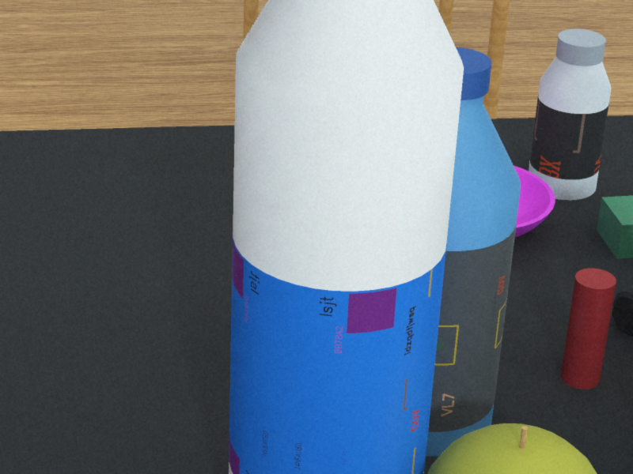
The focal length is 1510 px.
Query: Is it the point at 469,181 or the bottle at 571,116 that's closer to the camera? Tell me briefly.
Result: The point at 469,181 is nearer the lens.
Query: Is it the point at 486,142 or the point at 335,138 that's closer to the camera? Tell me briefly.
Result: The point at 335,138 is nearer the lens.
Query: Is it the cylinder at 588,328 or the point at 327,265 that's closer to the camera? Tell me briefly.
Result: The point at 327,265 is nearer the lens.
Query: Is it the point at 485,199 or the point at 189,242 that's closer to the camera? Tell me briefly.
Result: The point at 485,199 is nearer the lens.
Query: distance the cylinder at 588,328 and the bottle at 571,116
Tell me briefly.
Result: It's about 216 millimeters.
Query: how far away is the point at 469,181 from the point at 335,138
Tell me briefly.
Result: About 143 millimeters, straight-line.
